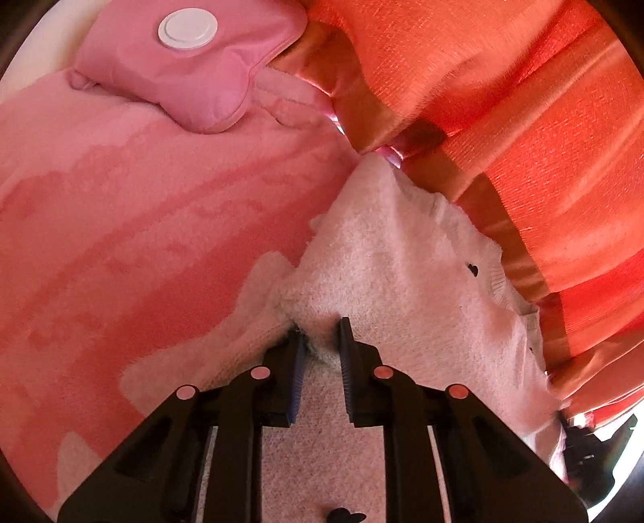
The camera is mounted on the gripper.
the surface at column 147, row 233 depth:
4.1 inches
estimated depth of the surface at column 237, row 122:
6.7 inches
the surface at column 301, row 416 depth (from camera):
4.0 inches
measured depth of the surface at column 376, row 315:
5.7 inches
